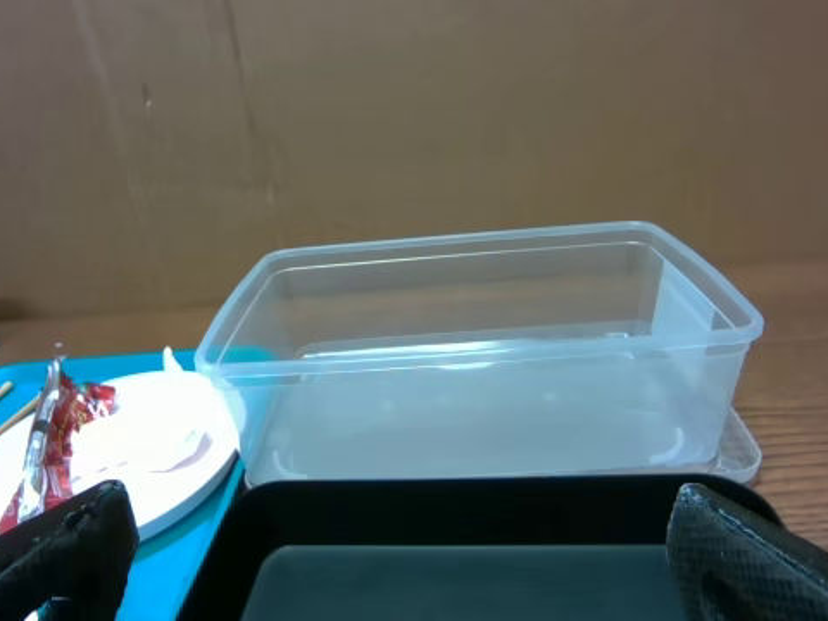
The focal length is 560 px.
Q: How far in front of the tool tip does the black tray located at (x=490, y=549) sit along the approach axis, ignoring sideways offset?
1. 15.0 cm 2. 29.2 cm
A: 1. 15.0 cm
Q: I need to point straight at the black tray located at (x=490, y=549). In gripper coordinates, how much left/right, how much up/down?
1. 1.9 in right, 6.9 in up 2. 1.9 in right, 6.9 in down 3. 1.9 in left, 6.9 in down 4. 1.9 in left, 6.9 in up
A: 2. 1.9 in right, 6.9 in down
